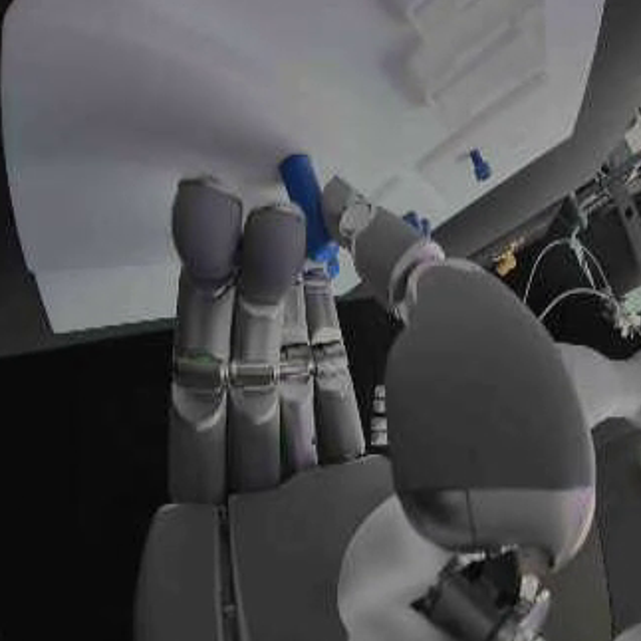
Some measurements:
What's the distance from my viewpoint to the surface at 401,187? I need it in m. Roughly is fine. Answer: 0.20 m.
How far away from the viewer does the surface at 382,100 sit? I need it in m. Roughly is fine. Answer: It's 0.11 m away.
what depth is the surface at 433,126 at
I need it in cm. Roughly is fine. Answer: Roughly 14 cm.
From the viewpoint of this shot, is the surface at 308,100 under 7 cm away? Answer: No.
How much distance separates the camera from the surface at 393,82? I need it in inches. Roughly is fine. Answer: 4 in or so.
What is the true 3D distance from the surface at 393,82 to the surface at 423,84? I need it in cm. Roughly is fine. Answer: I'd say 2 cm.
